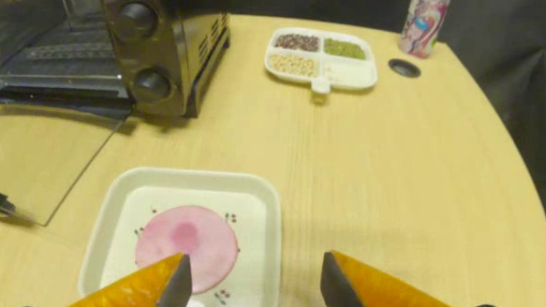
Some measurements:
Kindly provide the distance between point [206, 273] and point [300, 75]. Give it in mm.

278 mm

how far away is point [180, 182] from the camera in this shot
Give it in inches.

10 in

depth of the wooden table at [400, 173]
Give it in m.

0.28 m

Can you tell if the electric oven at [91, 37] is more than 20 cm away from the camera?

yes

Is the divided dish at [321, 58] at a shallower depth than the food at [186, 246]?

no

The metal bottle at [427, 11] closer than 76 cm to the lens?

yes

